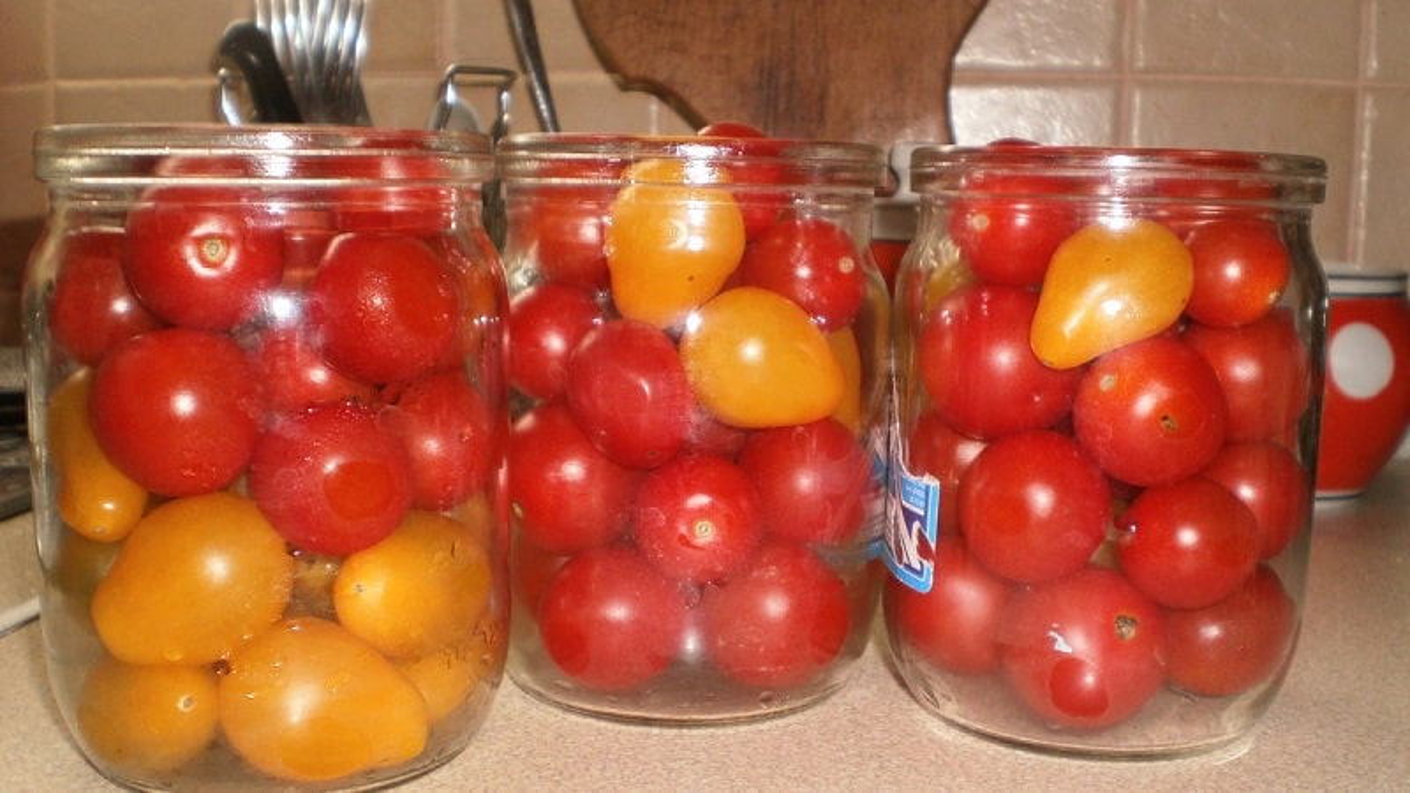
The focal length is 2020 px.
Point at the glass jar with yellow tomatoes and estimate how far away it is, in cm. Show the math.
Position in the image: (1105, 443)
Edges: (1084, 749), (1127, 152)
Size in pixels = √((1127 - 1084)² + (749 - 152)²) = 599 px
Physical size ≈ 12.4 cm
Depth = focal length · physical size / size in pixels = 2020 · 12.4 / 599 = 41.8 cm
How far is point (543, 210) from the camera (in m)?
0.45
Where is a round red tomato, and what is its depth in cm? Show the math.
Position in the image: (177, 409)
Edges: (96, 372), (252, 446)
Size in pixels = √((252 - 96)² + (446 - 372)²) = 173 px
Physical size ≈ 3.3 cm
Depth = focal length · physical size / size in pixels = 2020 · 3.3 / 173 = 38.5 cm
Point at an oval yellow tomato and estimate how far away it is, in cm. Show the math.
Position in the image: (1111, 291)
Edges: (1033, 346), (1179, 240)
Size in pixels = √((1179 - 1033)² + (346 - 240)²) = 180 px
Physical size ≈ 3.6 cm
Depth = focal length · physical size / size in pixels = 2020 · 3.6 / 180 = 40.4 cm
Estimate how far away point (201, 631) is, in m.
0.38
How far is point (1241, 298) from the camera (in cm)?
41.7
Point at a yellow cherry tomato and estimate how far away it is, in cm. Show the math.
Position in the image: (318, 704)
Edges: (221, 684), (429, 728)
Size in pixels = √((429 - 221)² + (728 - 684)²) = 213 px
Physical size ≈ 4.0 cm
Depth = focal length · physical size / size in pixels = 2020 · 4.0 / 213 = 37.9 cm
